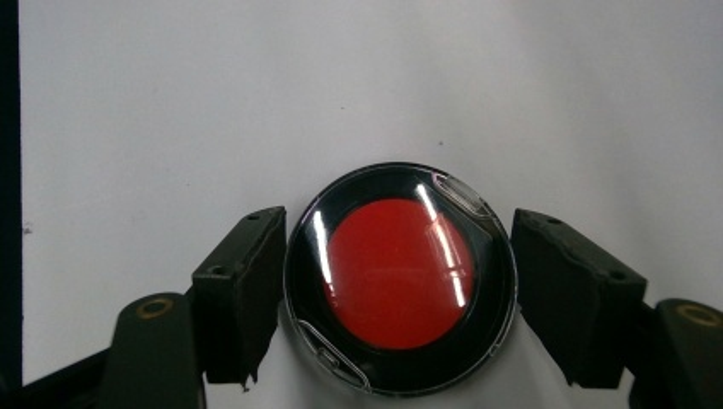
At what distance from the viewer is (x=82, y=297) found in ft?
0.345

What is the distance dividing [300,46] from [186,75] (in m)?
0.040

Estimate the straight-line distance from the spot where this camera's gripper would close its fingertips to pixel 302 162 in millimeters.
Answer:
34

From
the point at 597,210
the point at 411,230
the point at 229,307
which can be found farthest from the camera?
the point at 597,210

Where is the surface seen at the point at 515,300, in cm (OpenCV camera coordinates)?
(3.4, 2.1, 8.0)

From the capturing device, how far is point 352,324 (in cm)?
8.0

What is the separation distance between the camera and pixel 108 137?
11.9cm

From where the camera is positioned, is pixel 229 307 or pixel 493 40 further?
pixel 493 40

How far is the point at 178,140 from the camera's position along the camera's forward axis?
11.8cm

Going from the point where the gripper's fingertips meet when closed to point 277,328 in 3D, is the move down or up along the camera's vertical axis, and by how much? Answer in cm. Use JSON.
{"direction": "down", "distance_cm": 2.2}

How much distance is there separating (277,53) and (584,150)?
0.105 m

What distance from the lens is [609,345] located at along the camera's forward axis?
0.065 meters

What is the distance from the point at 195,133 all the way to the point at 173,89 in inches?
0.75

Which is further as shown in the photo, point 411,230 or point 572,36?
point 572,36

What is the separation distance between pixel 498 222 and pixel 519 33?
0.262 feet

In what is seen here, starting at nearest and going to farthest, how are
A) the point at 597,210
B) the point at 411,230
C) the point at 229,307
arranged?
the point at 229,307 < the point at 411,230 < the point at 597,210

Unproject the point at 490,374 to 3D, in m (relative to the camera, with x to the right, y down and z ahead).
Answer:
(0.035, 0.045, 0.097)

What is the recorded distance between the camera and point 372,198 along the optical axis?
88 mm

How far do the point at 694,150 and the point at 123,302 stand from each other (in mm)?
177

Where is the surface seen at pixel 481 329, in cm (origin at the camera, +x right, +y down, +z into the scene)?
(2.6, 2.7, 7.9)

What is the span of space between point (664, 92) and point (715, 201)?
0.124ft

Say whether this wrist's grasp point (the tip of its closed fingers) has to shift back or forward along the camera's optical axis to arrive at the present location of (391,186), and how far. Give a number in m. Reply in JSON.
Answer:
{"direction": "back", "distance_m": 0.024}

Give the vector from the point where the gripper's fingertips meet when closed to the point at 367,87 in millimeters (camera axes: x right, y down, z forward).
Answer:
(-7, -47, 10)

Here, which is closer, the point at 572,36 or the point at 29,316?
the point at 29,316

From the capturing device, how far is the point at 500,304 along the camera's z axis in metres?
0.080

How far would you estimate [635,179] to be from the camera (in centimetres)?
11.2

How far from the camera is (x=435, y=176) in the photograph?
89mm
